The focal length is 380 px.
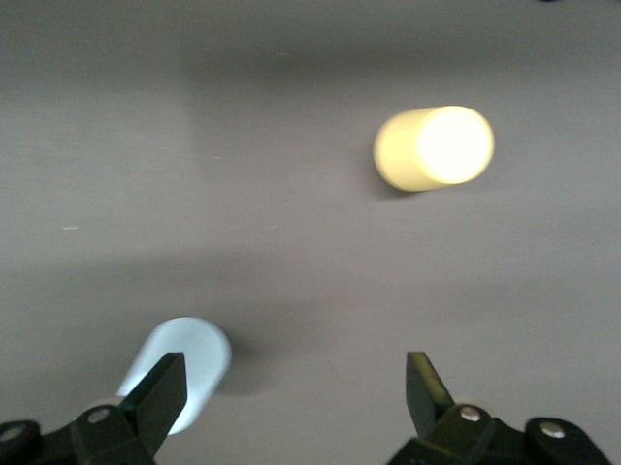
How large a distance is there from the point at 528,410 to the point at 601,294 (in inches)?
5.89

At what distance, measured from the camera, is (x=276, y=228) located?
0.36 metres

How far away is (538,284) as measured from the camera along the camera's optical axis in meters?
0.39

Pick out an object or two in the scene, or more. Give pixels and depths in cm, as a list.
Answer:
- yellow cup (434, 147): 27.3 cm
- light blue cup (202, 351): 32.6 cm

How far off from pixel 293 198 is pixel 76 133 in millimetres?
203

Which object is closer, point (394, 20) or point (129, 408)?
point (129, 408)

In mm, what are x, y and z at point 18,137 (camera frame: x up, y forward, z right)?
(86, 329, -260)

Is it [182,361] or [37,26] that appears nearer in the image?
[182,361]

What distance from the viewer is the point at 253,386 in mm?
381

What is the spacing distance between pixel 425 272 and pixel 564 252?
0.15 m

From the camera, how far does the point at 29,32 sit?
0.32 metres

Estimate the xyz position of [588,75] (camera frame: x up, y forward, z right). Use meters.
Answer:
(0.156, 0.364, 0.270)

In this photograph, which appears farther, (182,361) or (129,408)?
(182,361)

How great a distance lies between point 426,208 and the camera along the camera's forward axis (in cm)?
37.0

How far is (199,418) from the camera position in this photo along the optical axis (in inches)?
15.00

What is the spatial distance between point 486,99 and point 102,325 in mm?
430

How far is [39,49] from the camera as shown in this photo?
0.32m

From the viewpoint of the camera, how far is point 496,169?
370mm
